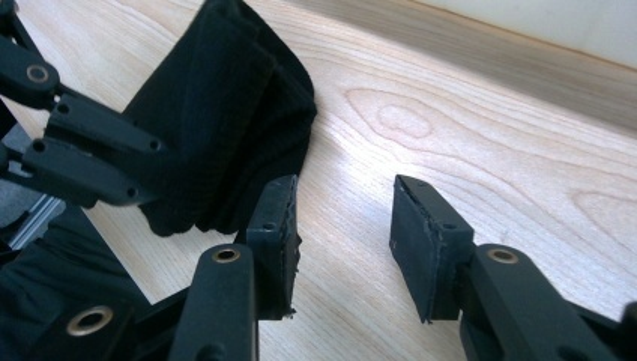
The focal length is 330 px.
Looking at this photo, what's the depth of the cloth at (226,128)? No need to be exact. 12 centimetres.
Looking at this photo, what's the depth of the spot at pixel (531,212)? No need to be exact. 11 centimetres.
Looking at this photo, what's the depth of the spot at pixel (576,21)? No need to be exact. 11 centimetres.
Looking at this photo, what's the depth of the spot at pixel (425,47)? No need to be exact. 15 centimetres.
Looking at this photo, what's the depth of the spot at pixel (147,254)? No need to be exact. 16 centimetres.
